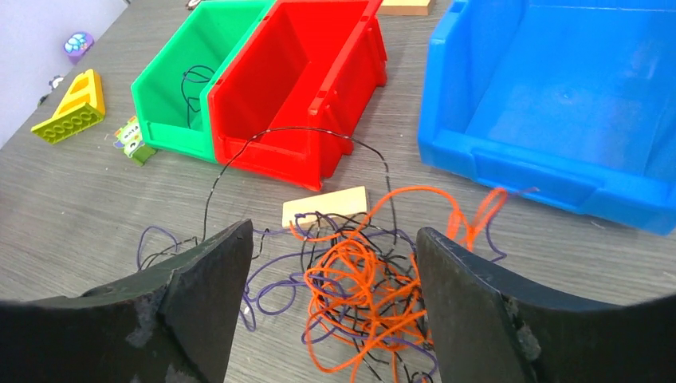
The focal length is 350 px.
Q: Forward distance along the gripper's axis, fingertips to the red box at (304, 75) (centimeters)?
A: 27.9 centimeters
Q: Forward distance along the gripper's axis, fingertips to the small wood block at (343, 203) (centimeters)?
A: 9.3 centimeters
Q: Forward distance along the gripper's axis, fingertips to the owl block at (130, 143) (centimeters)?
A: 23.2 centimeters
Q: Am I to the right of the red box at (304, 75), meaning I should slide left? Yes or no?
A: yes
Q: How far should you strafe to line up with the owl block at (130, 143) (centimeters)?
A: 25.6 centimeters to the left
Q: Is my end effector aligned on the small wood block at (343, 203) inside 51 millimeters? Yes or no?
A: no
